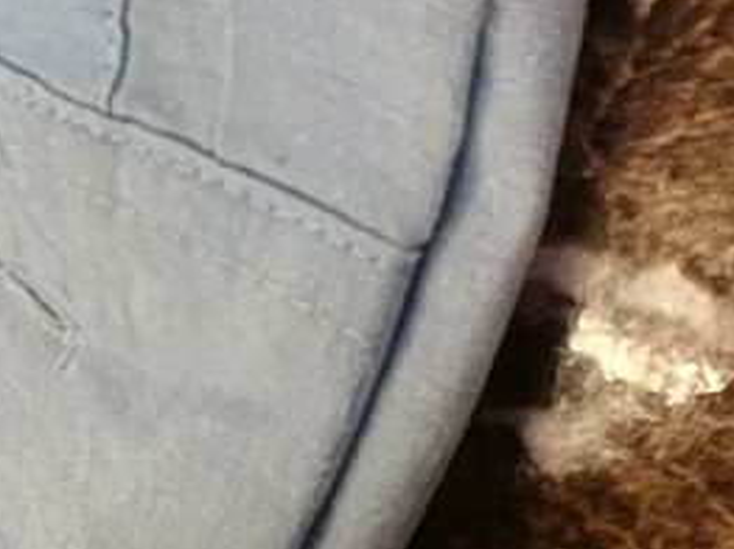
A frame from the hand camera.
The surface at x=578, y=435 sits eighty millimetres from the camera.
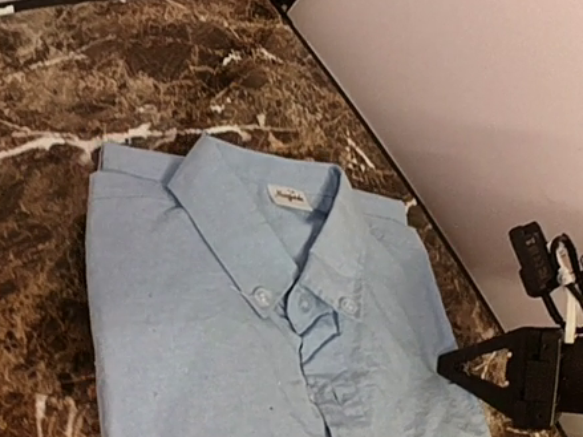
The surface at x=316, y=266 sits three hundred five millimetres from the camera.
